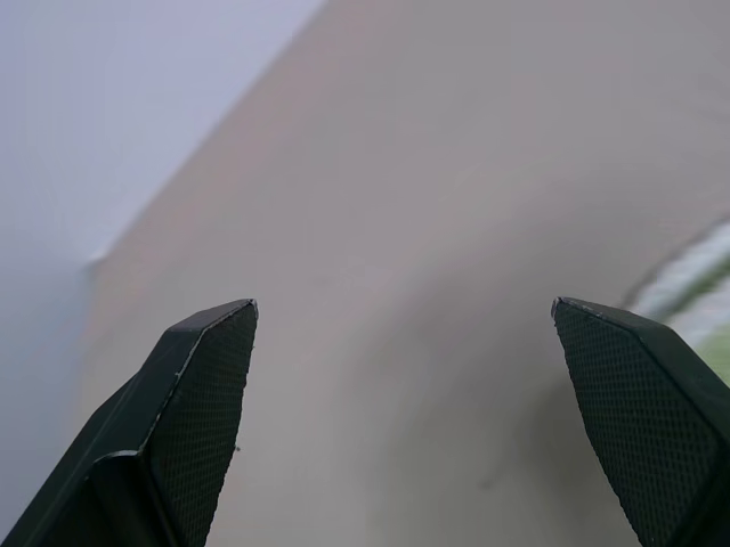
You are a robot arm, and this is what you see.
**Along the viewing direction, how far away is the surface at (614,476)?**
Roughly 7.8 centimetres.

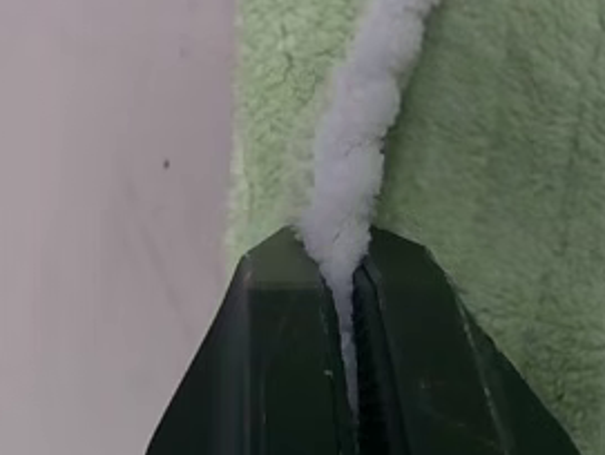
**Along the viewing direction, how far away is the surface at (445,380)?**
Roughly 7.0 centimetres.

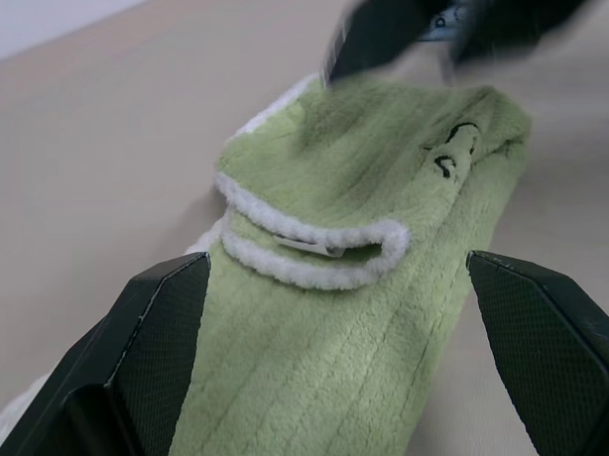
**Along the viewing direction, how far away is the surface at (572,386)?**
Roughly 6.3 centimetres.

